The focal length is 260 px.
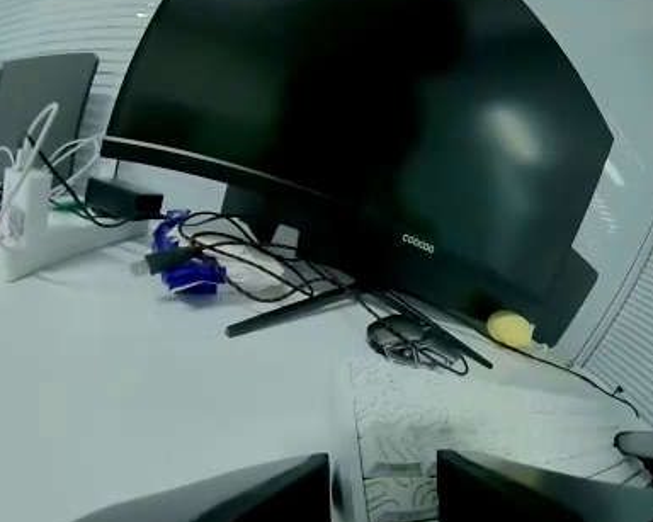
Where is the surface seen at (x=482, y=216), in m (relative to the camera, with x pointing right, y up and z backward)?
(0.199, 0.068, -0.304)

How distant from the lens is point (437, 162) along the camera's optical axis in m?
0.278

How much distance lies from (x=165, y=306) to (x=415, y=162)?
0.274 metres

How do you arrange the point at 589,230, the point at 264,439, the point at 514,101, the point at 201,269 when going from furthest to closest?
the point at 589,230, the point at 514,101, the point at 201,269, the point at 264,439

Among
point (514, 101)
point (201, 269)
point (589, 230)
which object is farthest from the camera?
point (589, 230)

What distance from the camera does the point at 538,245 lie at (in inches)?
13.08

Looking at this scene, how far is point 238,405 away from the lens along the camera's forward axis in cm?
13.1

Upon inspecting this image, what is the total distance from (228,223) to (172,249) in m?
0.151

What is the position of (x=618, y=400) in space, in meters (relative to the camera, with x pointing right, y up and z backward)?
(0.771, -0.330, -0.335)

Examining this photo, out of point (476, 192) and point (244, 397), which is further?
point (476, 192)

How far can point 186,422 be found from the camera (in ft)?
0.364

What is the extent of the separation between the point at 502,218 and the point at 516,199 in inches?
1.45

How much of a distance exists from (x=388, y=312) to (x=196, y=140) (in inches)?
11.07

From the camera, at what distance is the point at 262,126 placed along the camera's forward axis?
0.777 ft

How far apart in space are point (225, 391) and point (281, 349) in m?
0.059

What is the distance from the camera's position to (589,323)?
0.515m

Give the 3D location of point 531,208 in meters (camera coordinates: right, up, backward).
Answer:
(0.296, 0.097, -0.314)

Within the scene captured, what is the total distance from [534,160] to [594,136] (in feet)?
0.596

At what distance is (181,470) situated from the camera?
0.086m

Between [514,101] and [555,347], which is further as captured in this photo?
[555,347]

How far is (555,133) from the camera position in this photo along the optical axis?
0.955 feet

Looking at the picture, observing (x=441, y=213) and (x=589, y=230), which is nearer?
(x=441, y=213)

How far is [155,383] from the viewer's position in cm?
12.7
